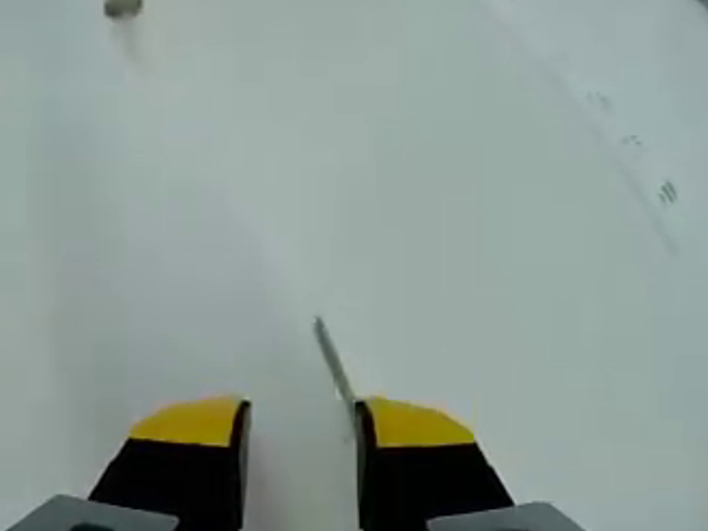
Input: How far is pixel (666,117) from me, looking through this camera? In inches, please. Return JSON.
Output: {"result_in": 12.3}
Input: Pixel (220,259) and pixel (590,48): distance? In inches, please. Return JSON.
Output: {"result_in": 13.6}
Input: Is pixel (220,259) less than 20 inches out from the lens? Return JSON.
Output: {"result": true}
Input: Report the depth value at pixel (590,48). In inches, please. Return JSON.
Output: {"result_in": 12.7}
